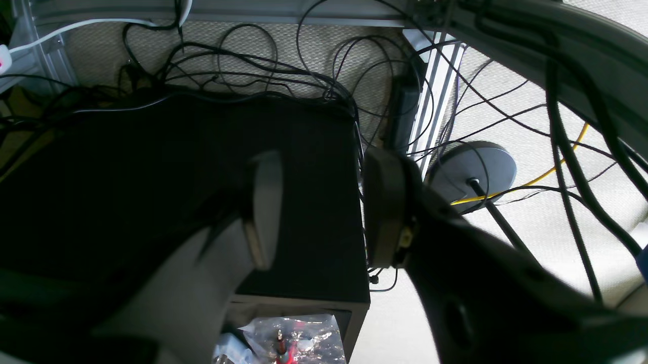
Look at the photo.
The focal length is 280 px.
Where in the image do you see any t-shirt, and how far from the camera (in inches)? Can't see any t-shirt
Find any T-shirt. Give the pixel, then the depth in inches. T-shirt not found
From this vantage point, how far off is pixel x=440, y=118? Report lengths in inches. 23.5 inches
